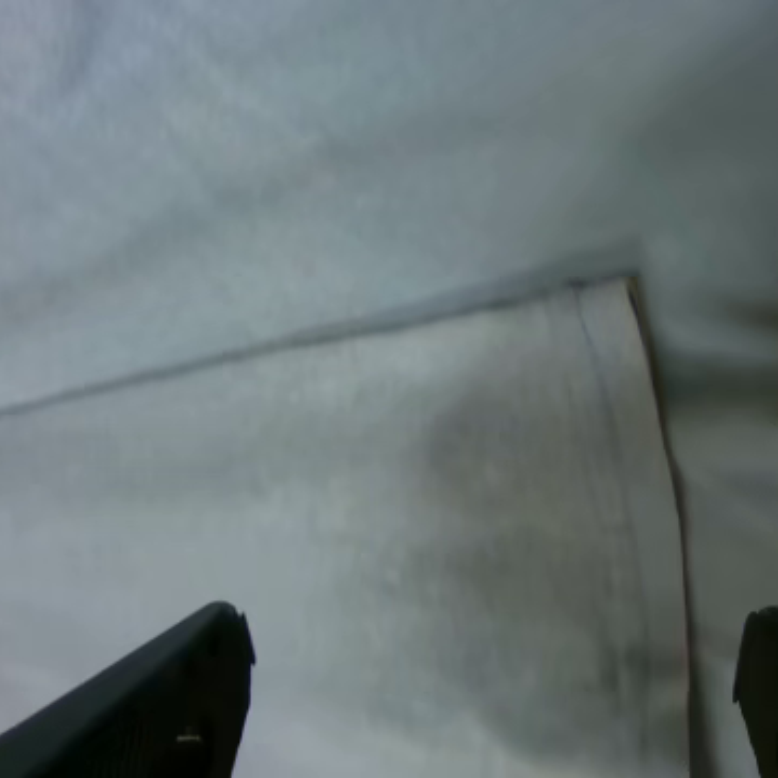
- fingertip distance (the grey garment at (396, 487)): 7 centimetres
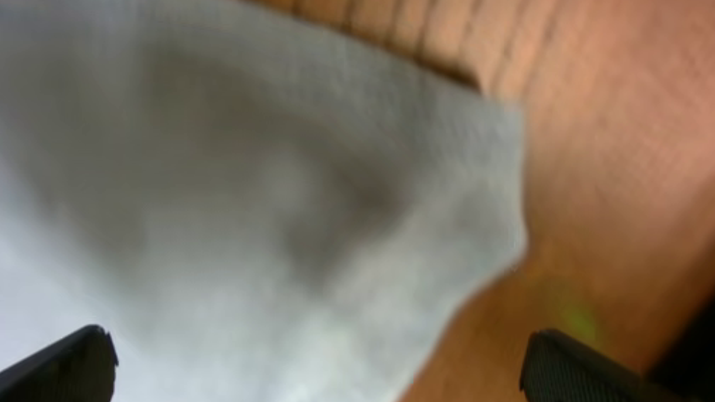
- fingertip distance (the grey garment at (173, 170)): 6 centimetres
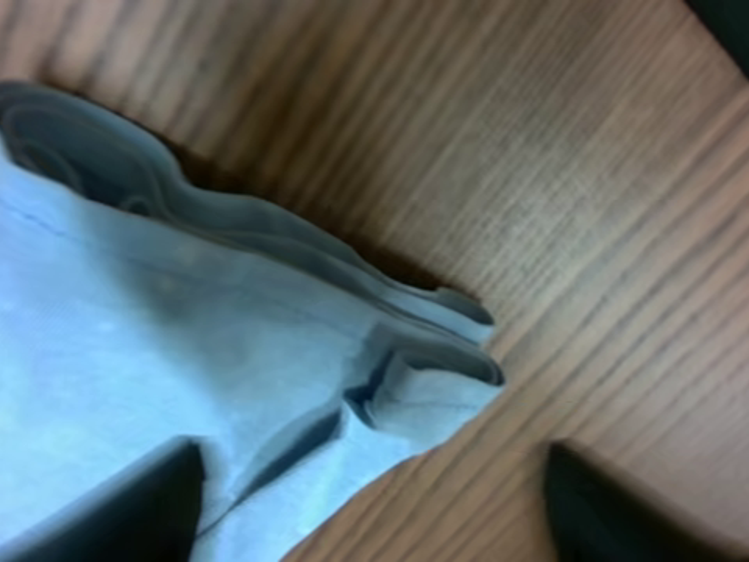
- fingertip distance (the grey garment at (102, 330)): 7 centimetres
